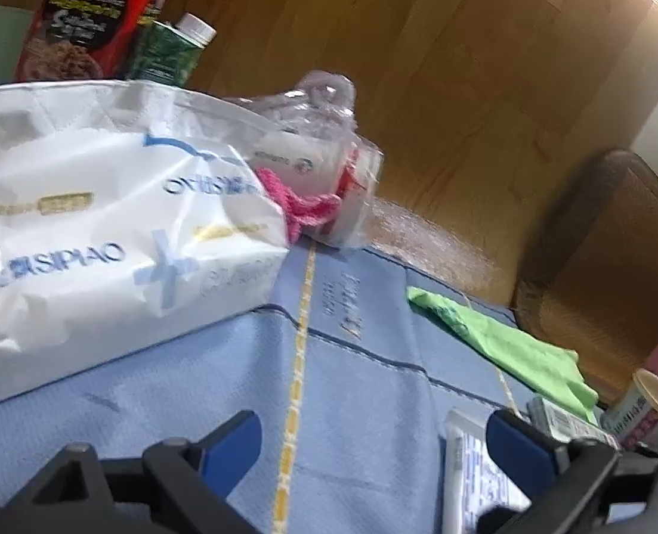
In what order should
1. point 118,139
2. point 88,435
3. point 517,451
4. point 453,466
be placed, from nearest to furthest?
point 517,451 < point 88,435 < point 118,139 < point 453,466

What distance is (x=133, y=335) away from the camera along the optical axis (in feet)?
0.53

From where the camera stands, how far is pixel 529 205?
468 millimetres

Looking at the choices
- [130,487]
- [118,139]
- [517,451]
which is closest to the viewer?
[130,487]

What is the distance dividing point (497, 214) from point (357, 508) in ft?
1.30

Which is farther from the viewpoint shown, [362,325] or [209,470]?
[362,325]

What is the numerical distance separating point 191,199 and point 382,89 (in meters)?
0.29

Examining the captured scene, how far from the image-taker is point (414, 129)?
16.92 inches

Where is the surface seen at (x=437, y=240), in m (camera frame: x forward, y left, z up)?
(0.461, -0.114, 0.029)

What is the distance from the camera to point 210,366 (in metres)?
0.19

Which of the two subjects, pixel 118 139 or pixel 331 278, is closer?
pixel 118 139

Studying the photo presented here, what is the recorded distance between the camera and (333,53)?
15.47 inches

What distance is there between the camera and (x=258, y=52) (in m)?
0.39

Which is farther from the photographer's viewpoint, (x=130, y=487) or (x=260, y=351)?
(x=260, y=351)

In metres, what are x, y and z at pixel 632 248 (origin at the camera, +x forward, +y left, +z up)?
(0.449, -0.364, 0.032)

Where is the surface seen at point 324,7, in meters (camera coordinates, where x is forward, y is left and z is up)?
(0.371, 0.011, 0.247)

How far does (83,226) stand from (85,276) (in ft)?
0.07

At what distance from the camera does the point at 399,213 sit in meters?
0.46

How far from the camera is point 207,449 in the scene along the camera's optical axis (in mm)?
96

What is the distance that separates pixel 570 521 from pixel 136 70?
34.1 cm

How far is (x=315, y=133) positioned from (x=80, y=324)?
0.27 metres

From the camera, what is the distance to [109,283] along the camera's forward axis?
14.2cm

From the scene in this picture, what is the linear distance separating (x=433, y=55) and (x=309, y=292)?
0.27 metres
